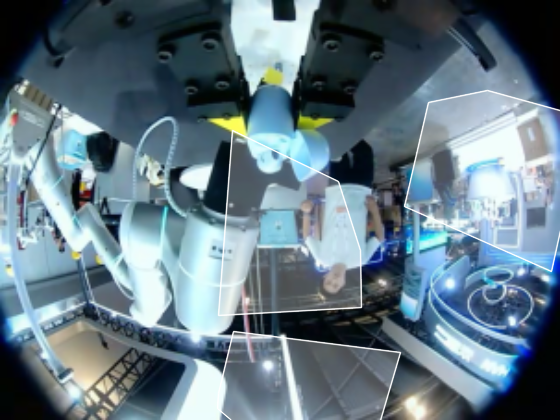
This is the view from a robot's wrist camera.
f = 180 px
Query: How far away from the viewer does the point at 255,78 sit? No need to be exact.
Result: 229 mm.
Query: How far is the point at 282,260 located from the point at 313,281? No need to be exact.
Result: 1336 mm.
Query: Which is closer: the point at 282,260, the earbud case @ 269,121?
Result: The earbud case @ 269,121.
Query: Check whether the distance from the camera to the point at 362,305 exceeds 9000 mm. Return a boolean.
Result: False
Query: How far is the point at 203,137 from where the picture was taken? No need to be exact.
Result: 430 mm.
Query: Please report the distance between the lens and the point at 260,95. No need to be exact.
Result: 93 mm.
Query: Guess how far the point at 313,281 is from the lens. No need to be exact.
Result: 5908 mm.
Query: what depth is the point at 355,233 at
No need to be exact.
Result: 1212 mm.
